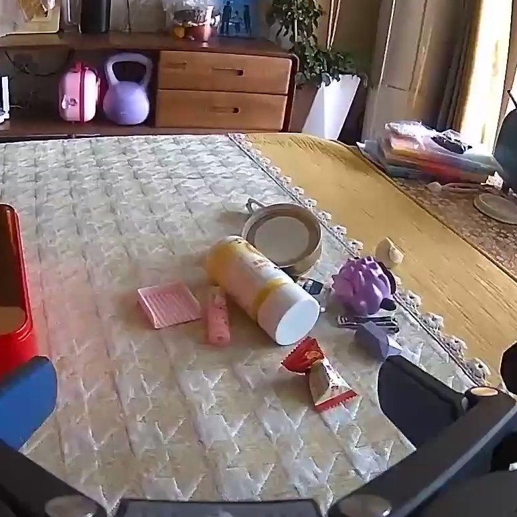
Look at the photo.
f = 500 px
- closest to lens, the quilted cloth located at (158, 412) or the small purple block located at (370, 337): quilted cloth
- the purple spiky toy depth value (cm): 41.2
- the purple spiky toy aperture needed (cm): 4.8
